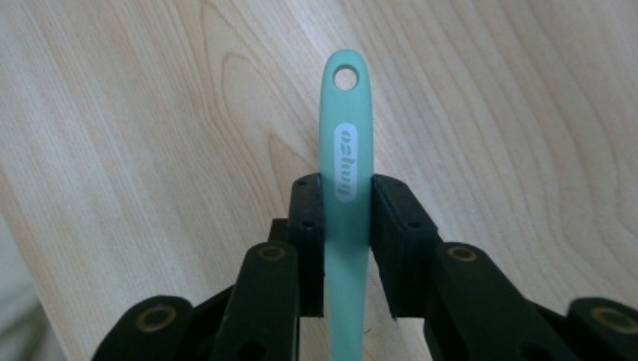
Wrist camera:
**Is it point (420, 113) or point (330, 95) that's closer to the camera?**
point (330, 95)

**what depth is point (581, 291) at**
14.2 cm

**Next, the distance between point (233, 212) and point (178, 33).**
8.6 cm

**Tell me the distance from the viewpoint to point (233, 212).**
14.7 cm

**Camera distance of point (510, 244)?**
14.4 cm

